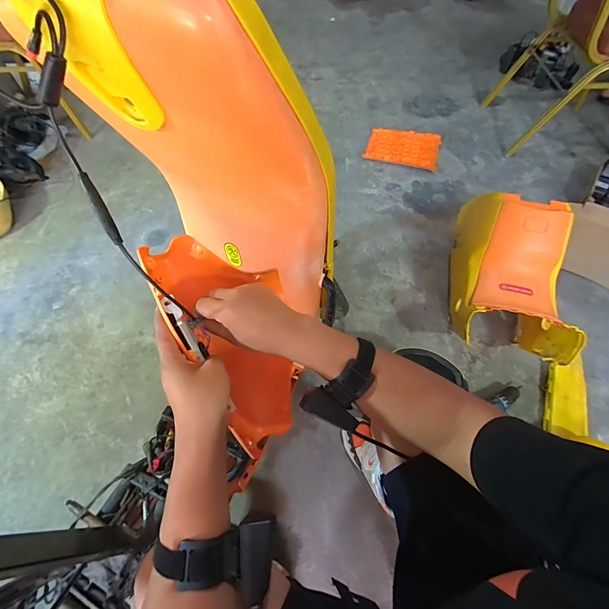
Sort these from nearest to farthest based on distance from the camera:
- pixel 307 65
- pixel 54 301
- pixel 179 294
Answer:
1. pixel 179 294
2. pixel 54 301
3. pixel 307 65

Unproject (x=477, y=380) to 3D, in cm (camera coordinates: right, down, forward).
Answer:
(50.4, 22.1, 96.0)

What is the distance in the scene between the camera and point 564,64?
1820 mm

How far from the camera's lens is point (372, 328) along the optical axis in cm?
104.8

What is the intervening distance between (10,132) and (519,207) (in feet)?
6.31

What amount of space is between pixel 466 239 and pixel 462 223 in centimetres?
6.6

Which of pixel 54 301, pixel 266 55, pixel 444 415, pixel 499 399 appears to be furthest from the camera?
pixel 54 301

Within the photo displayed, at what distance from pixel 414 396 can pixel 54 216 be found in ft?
5.03

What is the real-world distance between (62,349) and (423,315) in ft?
3.73

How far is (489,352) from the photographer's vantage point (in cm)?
100.8

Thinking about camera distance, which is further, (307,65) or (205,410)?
(307,65)

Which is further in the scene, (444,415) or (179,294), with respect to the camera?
(179,294)

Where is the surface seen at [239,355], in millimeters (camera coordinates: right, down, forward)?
(-93, 74, 474)

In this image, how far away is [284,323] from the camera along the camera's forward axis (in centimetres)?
39.3

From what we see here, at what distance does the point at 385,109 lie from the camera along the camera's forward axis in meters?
1.76

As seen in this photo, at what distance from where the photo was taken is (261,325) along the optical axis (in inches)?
15.12

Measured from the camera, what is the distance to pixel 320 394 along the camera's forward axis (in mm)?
394

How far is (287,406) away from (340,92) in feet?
6.28

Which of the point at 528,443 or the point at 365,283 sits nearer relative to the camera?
the point at 528,443

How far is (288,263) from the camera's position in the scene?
566 mm

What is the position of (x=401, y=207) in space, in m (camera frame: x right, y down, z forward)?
(0.400, -0.400, 1.361)

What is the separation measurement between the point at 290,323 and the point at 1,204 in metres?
1.45

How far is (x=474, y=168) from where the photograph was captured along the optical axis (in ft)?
4.92
